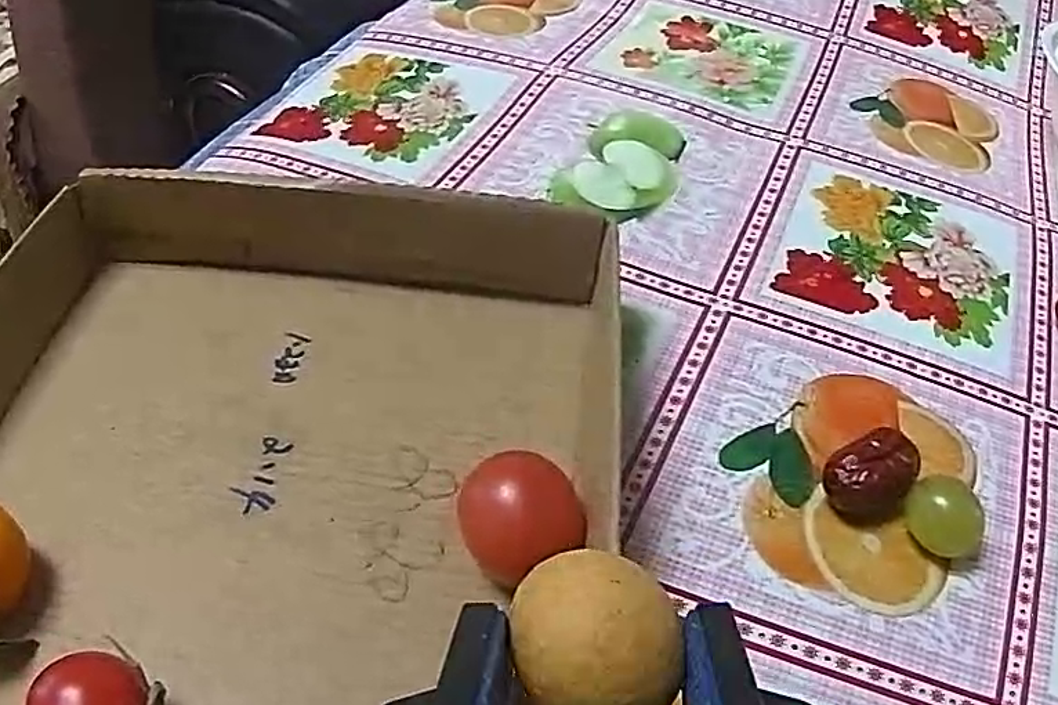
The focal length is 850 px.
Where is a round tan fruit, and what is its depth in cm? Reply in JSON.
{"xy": [598, 640], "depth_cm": 11.2}
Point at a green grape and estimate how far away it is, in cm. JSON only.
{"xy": [948, 513], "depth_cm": 22.9}
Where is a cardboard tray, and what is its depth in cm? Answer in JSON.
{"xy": [305, 223], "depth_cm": 27.9}
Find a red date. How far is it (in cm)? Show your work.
Location: (868, 461)
Opposite edges: (853, 439), (894, 518)
Apparent span = sqrt((894 - 853)^2 + (518 - 439)^2) = 89 px
Physical span: about 2.6 cm
Distance from the camera = focal length * physical span / apparent span = 850 * 2.6 / 89 = 24.8 cm
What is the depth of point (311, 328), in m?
0.275
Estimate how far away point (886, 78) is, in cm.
42.8
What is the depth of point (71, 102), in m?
1.115
